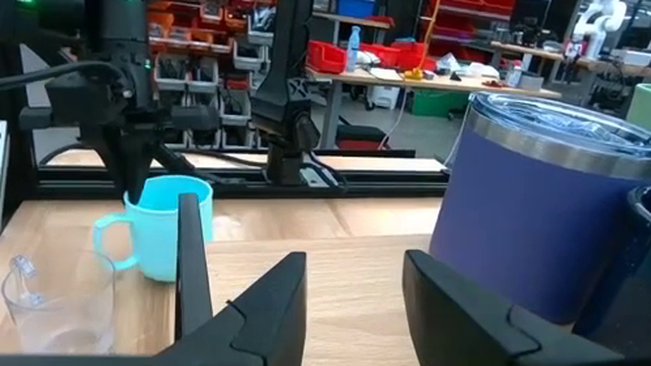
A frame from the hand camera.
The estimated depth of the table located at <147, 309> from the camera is 399 millimeters.
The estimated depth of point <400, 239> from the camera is 303 millimeters.
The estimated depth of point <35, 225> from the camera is 494 millimeters.
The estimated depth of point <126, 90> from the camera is 359 millimeters.
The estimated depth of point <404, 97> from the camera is 4408 millimeters.
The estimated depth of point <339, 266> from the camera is 260 millimeters.
